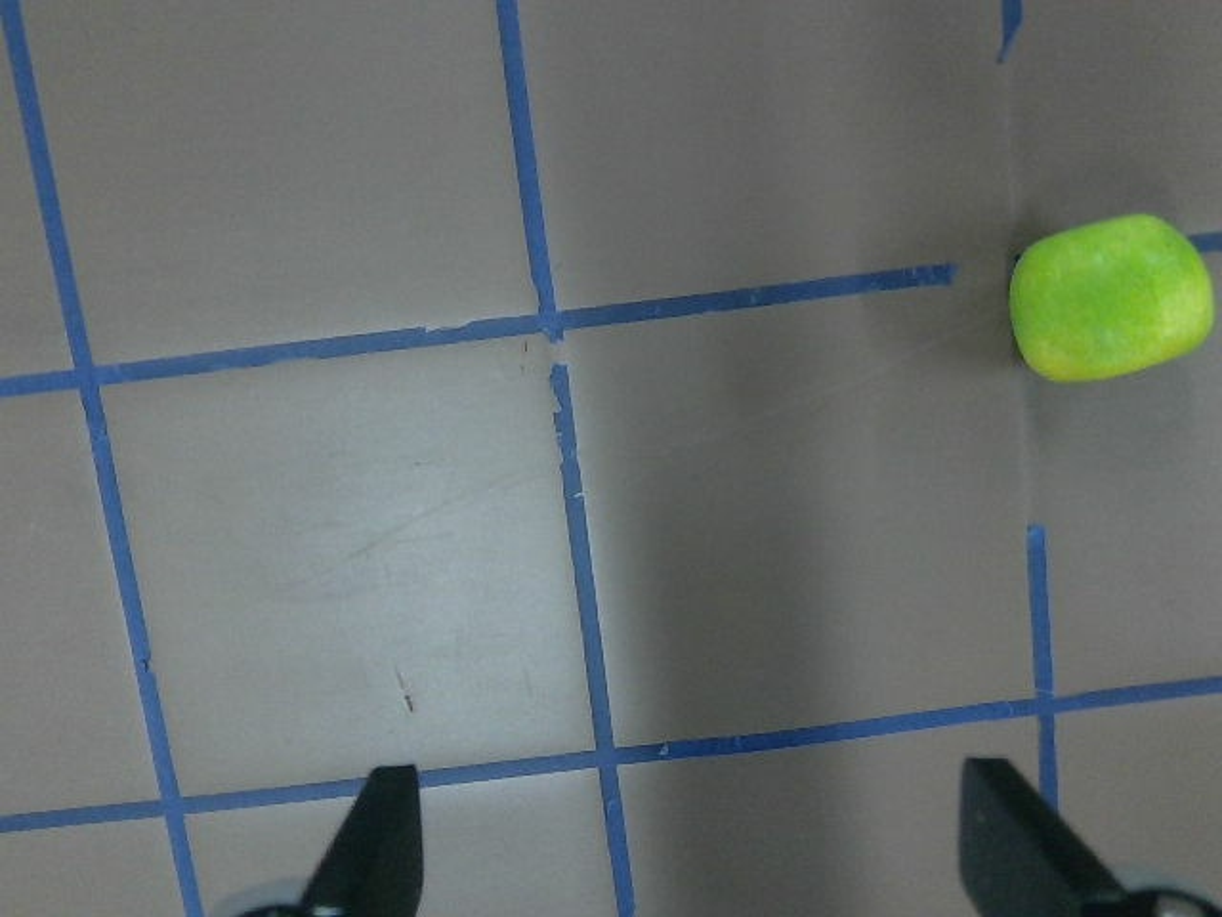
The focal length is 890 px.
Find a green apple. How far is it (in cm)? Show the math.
Position in the image: (1114, 295)
Opposite edges: (1091, 223), (1129, 372)
Size in the image = √((1129 − 1091)² + (372 − 223)²) = 154 px
Physical size ≈ 6.7 cm
Depth = focal length × physical size ÷ size in the image = 890 × 6.7 ÷ 154 = 38.7 cm
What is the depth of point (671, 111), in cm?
43.5
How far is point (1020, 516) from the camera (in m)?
0.467
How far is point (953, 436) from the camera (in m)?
0.460
